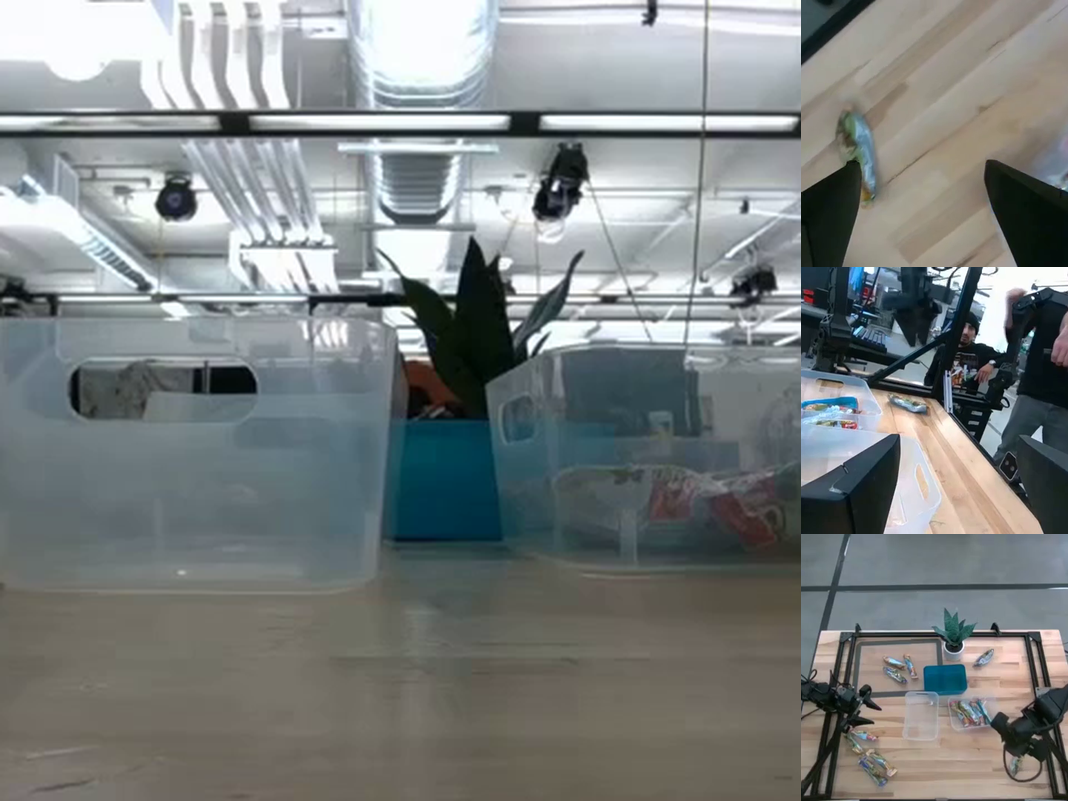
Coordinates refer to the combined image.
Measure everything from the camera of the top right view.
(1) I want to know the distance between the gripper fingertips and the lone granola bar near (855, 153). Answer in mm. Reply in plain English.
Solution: Estimated at 180 millimetres.
